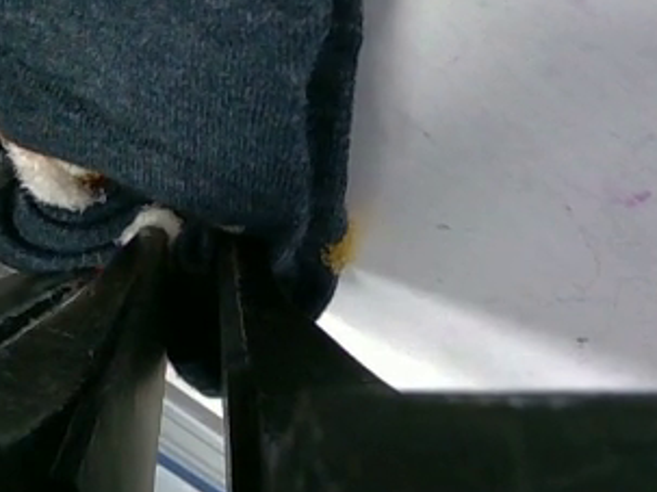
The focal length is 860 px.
### Would you say the spot at pixel (59, 131) or the spot at pixel (207, 434) is farther from the camera? Reply in plain English.
I think the spot at pixel (207, 434).

### What's the difference between how far the spot at pixel (584, 389) is and how far the spot at pixel (53, 57) is from the camera in meters? Reply in plain English.
About 0.041 meters further away.

### Does the spot at pixel (230, 81) appear deeper in the image than the spot at pixel (20, 484)? Return a boolean.
true

### What is the Euclidean distance between the spot at pixel (53, 57) and the spot at pixel (584, 389) in meters? Reply in plain English.
~0.102 meters

### Tell me the distance from the viewpoint to the spot at pixel (371, 22). Answer in meters. Reply in plain English.
0.098 meters from the camera.

### Between the spot at pixel (59, 131) and the spot at pixel (371, 22), how far is it in meters? Reply in plain English.
Straight line: 0.052 meters.

### Please give distance of the spot at pixel (20, 484) from the spot at pixel (207, 434). Answer in meters. Reply in plain English.
My estimate is 0.240 meters.

